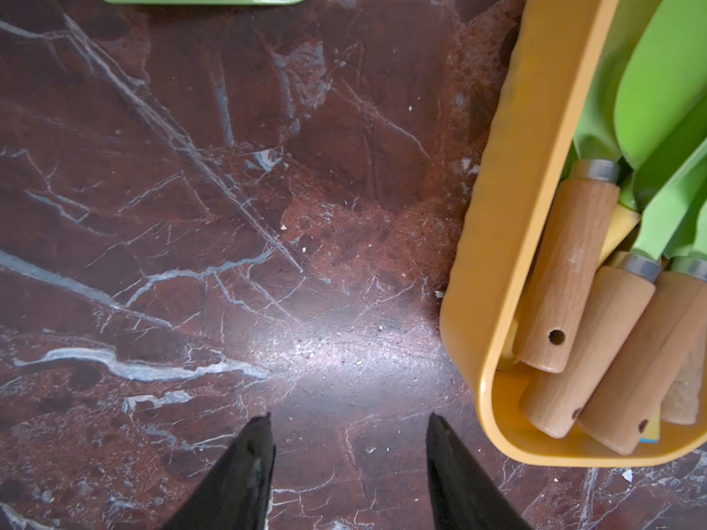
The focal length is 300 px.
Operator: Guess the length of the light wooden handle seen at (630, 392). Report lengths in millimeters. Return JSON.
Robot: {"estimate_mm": 80}
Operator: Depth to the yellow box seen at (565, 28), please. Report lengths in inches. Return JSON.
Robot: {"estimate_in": 4.2}
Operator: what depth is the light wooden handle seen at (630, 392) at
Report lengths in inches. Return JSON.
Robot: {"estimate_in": 5.2}
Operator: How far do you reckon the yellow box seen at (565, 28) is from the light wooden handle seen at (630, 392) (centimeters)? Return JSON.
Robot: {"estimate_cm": 14.4}
